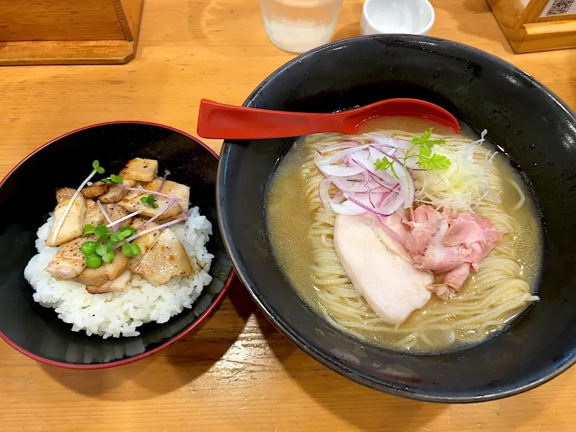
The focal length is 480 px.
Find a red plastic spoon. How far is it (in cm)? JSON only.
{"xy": [307, 122], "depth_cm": 29.0}
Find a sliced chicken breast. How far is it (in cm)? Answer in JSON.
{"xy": [380, 268], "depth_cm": 27.0}
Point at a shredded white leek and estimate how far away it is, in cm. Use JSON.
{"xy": [457, 177], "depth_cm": 28.9}
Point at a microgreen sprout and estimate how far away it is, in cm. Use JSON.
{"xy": [75, 194], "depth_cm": 30.5}
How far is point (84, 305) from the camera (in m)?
0.285
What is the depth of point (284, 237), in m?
0.288
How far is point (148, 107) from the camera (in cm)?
37.1
